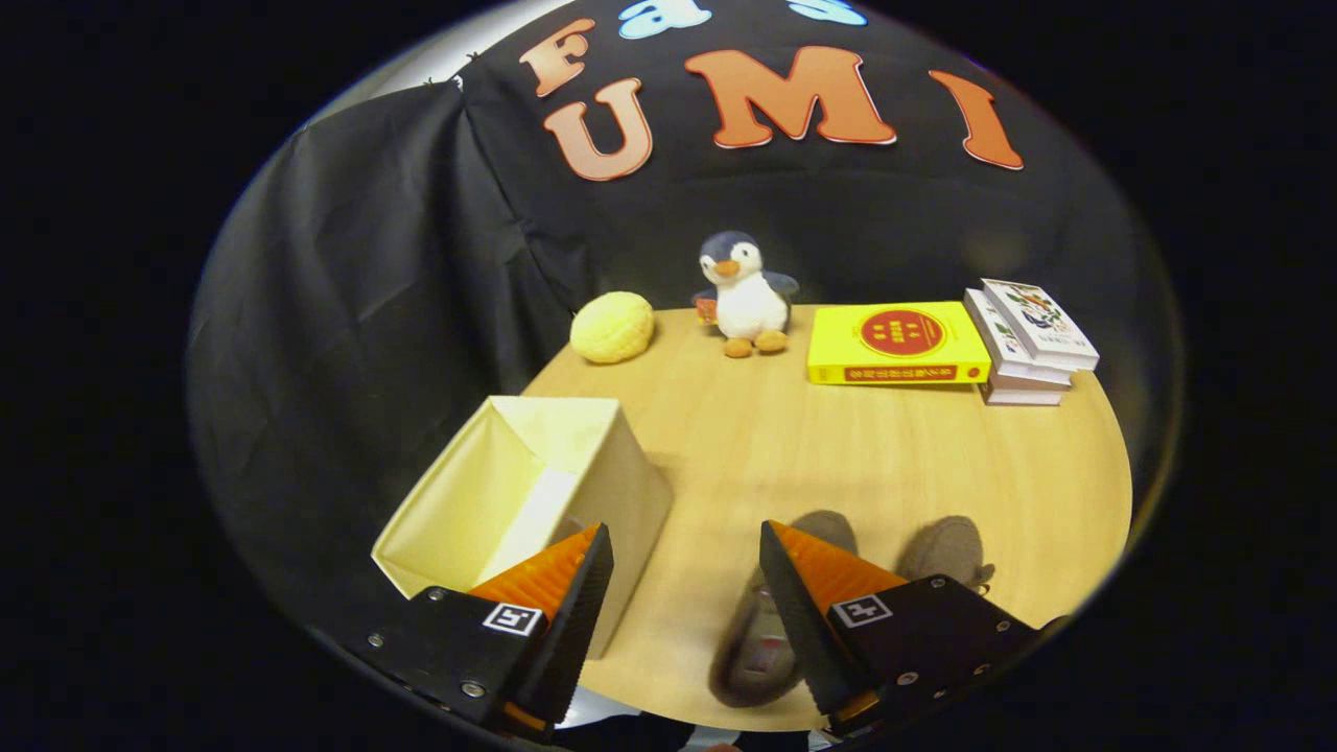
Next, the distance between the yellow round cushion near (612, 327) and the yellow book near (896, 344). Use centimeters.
46.6 centimeters

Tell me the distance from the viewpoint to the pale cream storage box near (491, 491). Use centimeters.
36.4 centimeters

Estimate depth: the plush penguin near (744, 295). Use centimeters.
51.8 centimeters

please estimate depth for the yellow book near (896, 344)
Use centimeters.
40.2 centimeters

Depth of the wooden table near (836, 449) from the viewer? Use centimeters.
36.6 centimeters

